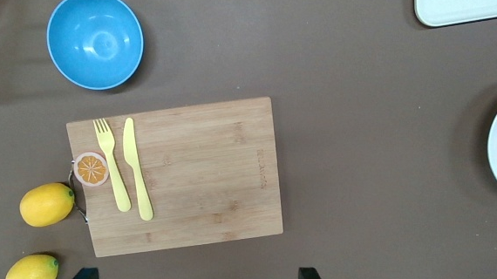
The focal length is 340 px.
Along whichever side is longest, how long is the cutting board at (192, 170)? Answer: 341 millimeters
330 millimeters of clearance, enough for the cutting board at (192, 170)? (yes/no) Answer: yes
